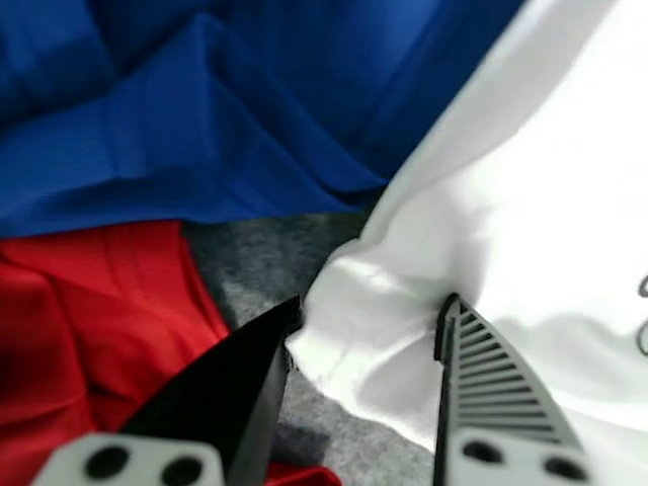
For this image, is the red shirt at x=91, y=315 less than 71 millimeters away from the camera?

no

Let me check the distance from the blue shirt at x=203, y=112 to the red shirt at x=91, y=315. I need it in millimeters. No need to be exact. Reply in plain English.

A straight line from the blue shirt at x=203, y=112 to the red shirt at x=91, y=315 would be 70 millimeters long.

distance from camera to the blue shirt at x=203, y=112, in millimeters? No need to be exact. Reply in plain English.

The blue shirt at x=203, y=112 lies at roughly 74 millimeters from the camera.

